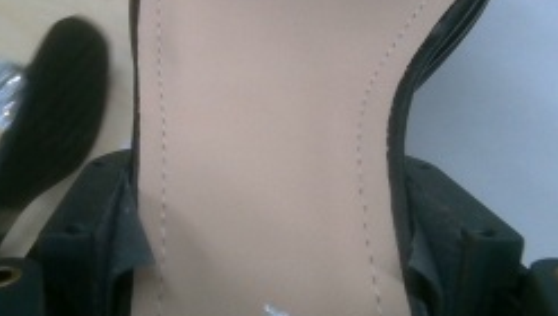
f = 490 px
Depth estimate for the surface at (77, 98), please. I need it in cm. around 31 cm
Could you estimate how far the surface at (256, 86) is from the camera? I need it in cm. around 9 cm
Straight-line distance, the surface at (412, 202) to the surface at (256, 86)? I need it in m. around 0.03 m
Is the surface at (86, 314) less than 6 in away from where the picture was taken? yes
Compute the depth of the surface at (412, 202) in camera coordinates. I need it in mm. around 86 mm
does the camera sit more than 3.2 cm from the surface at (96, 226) yes
